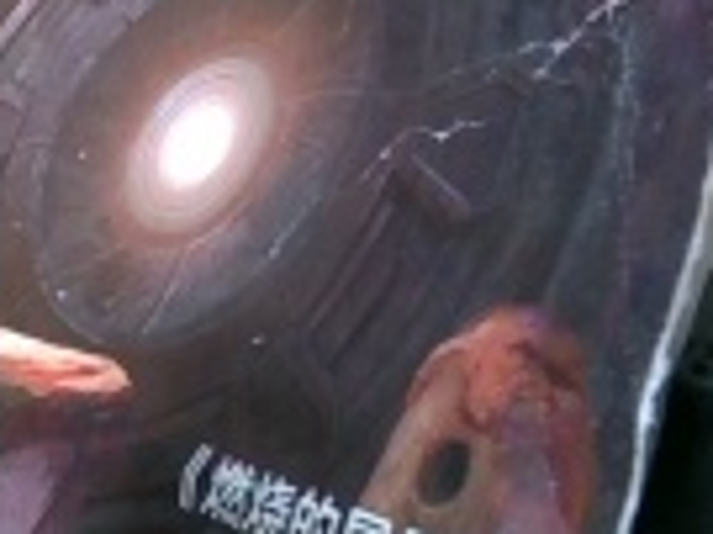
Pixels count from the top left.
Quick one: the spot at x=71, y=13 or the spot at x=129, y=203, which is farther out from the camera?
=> the spot at x=71, y=13
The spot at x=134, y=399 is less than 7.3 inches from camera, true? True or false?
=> true
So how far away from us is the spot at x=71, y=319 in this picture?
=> 4.6 inches
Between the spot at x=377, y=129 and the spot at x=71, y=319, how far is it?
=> 1.5 inches
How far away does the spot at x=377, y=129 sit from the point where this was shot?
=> 4.0 inches
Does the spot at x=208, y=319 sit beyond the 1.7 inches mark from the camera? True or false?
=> true
